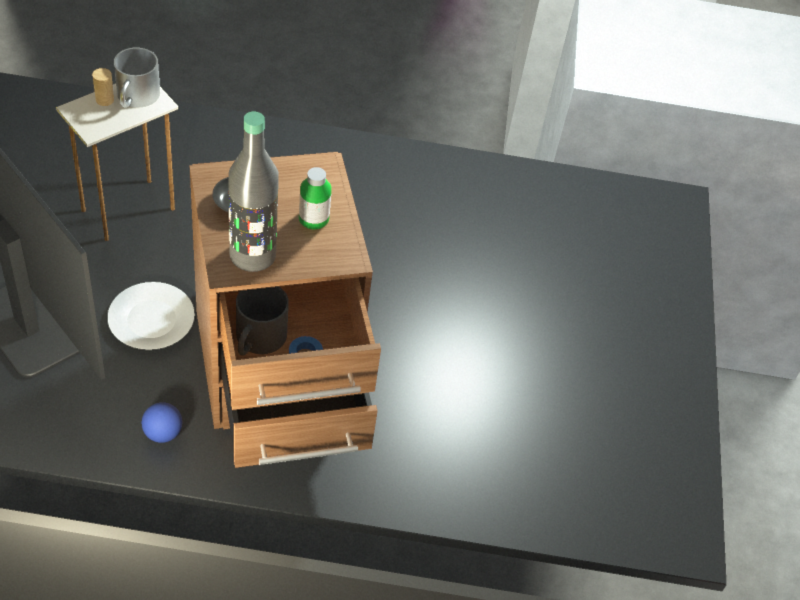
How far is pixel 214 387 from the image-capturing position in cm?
216.8

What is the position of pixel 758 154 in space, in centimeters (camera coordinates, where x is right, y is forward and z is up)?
(83.3, 284.2, 33.8)

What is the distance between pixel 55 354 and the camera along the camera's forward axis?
7.638 feet

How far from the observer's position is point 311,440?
2.043m

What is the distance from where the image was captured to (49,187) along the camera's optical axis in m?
2.604

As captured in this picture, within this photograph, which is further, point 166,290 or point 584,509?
point 166,290

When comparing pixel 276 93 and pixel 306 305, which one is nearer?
pixel 306 305

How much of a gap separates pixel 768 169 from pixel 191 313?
1398 mm

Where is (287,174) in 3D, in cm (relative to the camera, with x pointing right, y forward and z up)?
(-19.6, 212.7, 21.8)

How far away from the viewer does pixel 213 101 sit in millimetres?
3950

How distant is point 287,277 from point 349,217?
171 millimetres

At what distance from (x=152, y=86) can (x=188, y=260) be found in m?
0.374

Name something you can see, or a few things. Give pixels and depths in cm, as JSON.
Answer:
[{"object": "plate", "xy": [151, 315], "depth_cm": 241.6}, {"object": "cylinder", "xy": [103, 87], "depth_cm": 232.1}]

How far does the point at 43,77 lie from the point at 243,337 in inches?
90.48

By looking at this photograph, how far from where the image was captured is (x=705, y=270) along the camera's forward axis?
264.4cm

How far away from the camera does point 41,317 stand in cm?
237.9

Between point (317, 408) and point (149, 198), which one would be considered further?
point (149, 198)

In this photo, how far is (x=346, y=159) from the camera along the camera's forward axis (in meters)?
2.745
